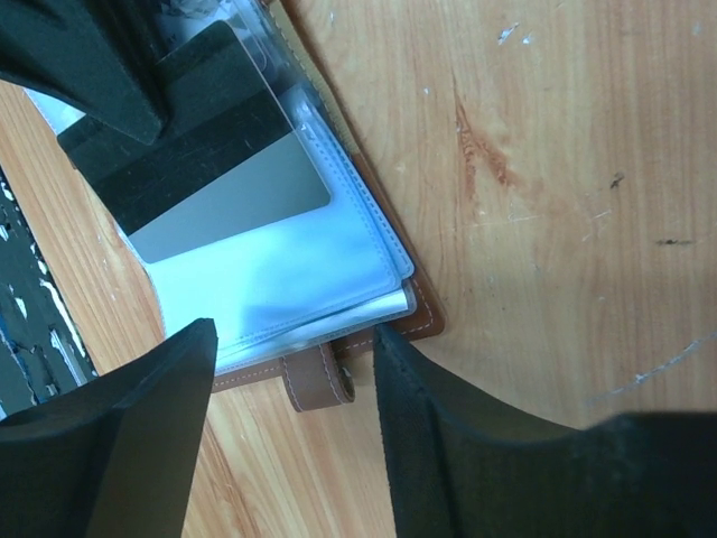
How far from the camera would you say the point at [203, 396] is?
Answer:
Seen from the camera, the point at [203, 396] lies at a depth of 12.8 cm.
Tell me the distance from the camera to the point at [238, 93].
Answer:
The distance between the lens and the point at [238, 93] is 12.4 cm.
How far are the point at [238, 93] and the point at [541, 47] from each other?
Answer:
Straight-line distance, the point at [238, 93] to the point at [541, 47]: 7.3 cm.
